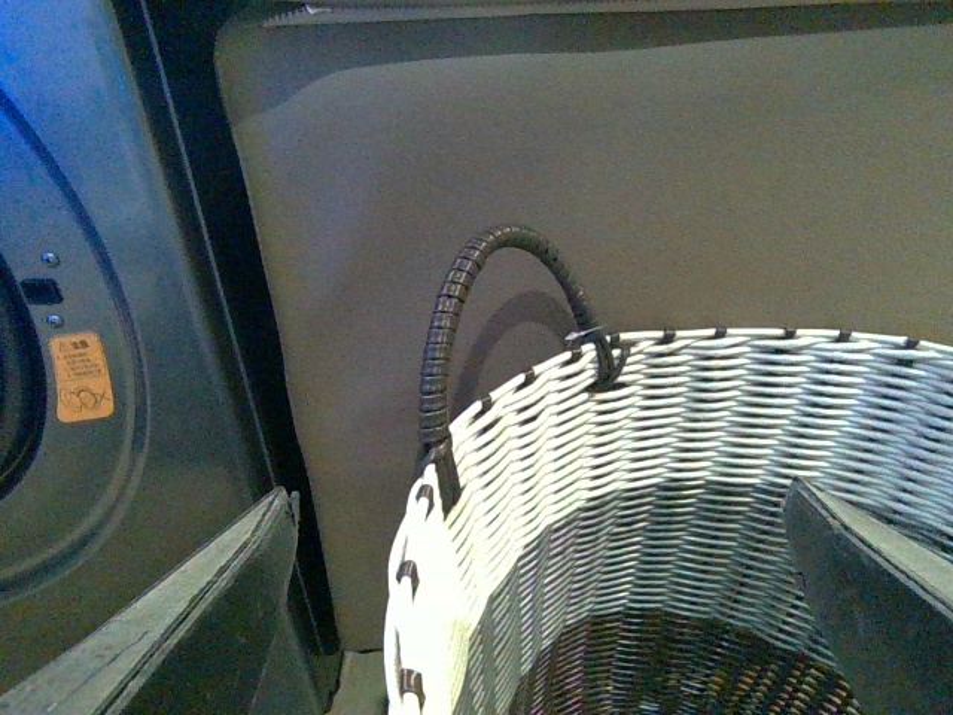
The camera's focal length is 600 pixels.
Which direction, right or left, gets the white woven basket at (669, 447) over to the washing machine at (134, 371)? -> left
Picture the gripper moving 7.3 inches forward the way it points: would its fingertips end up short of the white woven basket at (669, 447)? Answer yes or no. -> yes
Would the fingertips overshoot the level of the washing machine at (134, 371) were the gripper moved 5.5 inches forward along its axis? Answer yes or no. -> no
